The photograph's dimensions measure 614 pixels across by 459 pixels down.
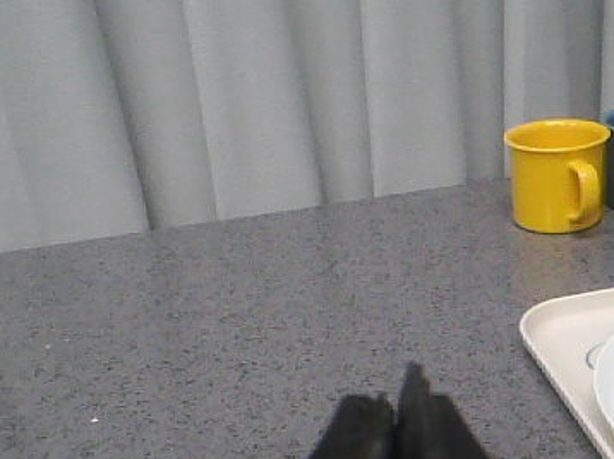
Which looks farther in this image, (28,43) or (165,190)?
(165,190)

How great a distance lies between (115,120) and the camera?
0.701 metres

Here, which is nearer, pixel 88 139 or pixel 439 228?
pixel 439 228

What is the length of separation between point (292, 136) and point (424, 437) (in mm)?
623

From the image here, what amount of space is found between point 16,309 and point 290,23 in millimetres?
301

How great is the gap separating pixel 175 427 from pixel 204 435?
0.020m

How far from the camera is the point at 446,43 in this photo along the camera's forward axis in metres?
0.705

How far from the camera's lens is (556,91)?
0.723m

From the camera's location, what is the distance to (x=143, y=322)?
0.569m

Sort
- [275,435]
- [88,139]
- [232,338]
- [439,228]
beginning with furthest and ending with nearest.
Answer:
1. [88,139]
2. [439,228]
3. [232,338]
4. [275,435]

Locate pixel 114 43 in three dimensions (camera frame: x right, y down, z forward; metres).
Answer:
(-0.150, -0.146, 0.694)

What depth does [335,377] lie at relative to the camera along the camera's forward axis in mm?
470

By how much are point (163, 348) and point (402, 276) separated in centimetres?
16.8

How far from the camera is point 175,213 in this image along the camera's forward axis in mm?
745

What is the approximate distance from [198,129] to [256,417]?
334 mm

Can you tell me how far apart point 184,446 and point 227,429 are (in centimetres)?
2.3

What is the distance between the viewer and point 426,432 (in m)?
0.102

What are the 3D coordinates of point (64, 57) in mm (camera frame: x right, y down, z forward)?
(-182, -130, 673)

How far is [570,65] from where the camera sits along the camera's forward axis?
725 mm

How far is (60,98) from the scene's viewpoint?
68.4cm

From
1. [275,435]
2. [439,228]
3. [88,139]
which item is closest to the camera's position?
[275,435]

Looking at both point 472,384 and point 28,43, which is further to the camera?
point 28,43

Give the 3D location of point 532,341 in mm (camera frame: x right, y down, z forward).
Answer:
(127, 63, 462)
